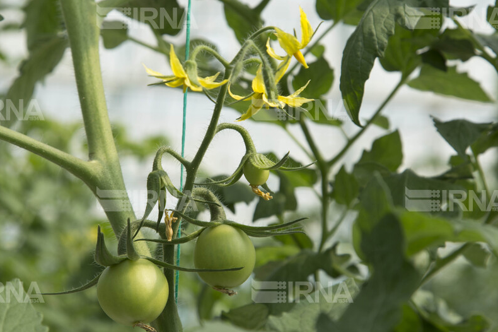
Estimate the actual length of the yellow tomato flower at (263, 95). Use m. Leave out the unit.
0.033
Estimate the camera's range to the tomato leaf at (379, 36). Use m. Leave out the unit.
0.398
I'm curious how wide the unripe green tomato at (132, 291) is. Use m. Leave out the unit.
0.030
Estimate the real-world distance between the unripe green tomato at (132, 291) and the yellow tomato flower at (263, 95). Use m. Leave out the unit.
0.101
